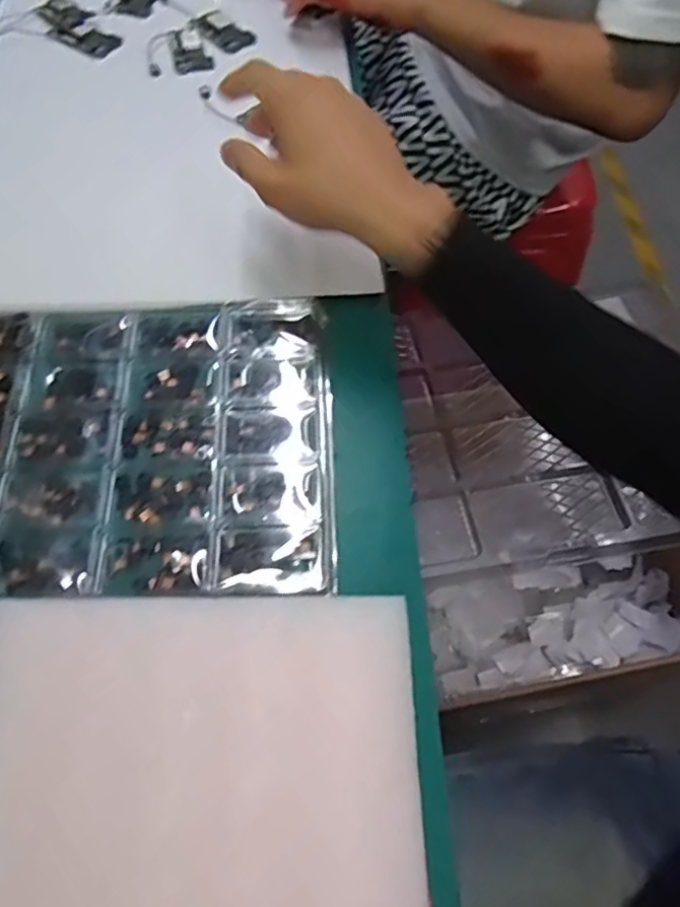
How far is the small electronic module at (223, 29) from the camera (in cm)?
62.5
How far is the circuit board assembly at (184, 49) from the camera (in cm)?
60.5
